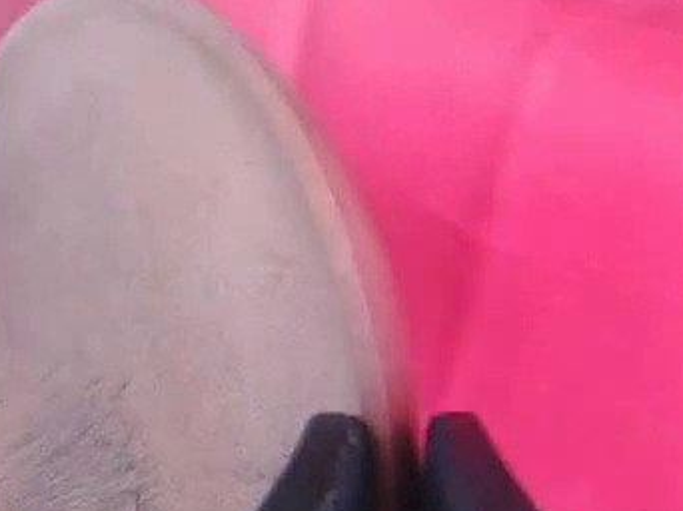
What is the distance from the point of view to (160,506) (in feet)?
0.498

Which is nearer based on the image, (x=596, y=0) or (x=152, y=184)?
(x=152, y=184)

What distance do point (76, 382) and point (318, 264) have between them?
2.46 inches

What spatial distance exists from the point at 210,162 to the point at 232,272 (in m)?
0.016

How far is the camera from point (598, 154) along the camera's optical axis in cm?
17.4

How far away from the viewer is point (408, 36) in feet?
0.649

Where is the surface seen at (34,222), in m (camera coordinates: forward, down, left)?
(0.172, -0.006, 0.052)

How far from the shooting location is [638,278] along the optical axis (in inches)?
6.66

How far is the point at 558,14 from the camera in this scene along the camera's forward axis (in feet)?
0.582

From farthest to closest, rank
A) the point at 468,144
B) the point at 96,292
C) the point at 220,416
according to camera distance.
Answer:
the point at 468,144, the point at 96,292, the point at 220,416

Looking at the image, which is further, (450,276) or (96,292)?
(450,276)

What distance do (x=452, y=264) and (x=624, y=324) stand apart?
0.036 metres

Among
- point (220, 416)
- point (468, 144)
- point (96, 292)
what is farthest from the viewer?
point (468, 144)

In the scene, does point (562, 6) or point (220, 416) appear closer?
point (220, 416)

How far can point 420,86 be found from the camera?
0.196m

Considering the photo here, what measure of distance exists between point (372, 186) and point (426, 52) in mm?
30

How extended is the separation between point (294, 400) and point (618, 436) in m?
0.070

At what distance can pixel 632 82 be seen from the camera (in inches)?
6.69

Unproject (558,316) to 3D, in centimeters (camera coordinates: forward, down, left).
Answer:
(17.7, 1.1, -3.9)

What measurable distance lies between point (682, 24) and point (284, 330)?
0.297 feet

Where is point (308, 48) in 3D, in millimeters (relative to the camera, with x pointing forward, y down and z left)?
(215, -45, 7)

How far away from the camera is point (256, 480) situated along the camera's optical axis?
13.5 cm

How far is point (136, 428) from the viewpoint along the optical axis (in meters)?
0.155
